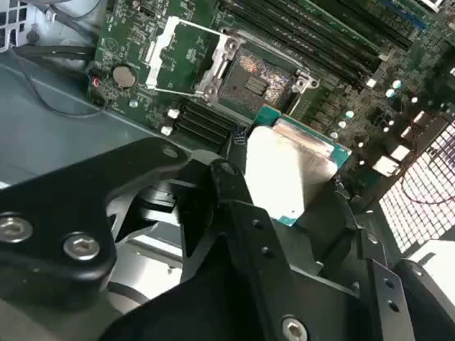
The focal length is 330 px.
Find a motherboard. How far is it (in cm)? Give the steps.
Position in the image: (189, 65)
Edges: (89, 73), (435, 73)
Size in the image = 435 − 89 = 346 px
Actual size ≈ 31.6 cm
Depth = focal length × actual size / size in the image = 330 × 31.6 / 346 = 30.1 cm
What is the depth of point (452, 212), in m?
0.247
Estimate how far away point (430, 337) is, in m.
0.095
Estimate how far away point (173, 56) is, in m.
0.296
